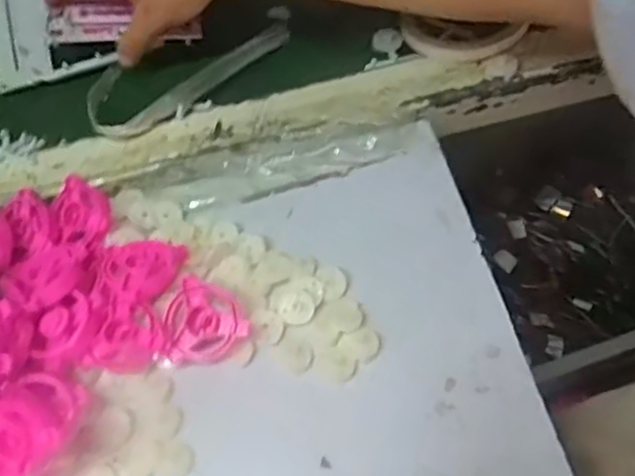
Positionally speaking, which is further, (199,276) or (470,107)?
(470,107)

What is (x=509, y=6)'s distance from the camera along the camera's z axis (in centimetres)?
40.1

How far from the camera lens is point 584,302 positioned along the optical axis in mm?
778

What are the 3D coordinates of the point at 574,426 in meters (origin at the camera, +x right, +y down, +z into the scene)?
(0.174, 0.128, 0.451)

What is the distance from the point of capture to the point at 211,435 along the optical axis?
40.4cm

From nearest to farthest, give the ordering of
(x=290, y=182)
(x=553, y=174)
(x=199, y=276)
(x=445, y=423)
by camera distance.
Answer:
(x=445, y=423), (x=199, y=276), (x=290, y=182), (x=553, y=174)

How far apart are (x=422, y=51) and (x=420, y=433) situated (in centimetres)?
28.4

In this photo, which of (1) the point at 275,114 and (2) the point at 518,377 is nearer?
(2) the point at 518,377

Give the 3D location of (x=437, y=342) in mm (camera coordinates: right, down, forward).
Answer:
(75, 66, 417)

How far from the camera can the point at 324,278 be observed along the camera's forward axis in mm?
439

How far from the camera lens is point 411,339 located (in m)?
0.42

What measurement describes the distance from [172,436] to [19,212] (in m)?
0.19

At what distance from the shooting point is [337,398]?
0.41m

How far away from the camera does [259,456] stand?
0.40m

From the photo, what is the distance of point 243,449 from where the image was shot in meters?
0.40

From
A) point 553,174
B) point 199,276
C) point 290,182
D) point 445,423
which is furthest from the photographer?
point 553,174

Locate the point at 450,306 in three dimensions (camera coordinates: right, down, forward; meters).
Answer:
(0.085, 0.044, 0.428)

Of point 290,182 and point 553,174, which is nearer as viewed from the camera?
point 290,182

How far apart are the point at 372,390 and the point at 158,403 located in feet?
0.44

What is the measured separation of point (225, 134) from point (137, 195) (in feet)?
0.26

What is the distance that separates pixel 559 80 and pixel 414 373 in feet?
0.81

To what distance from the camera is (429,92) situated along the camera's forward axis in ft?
1.61

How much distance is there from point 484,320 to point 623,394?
165 mm
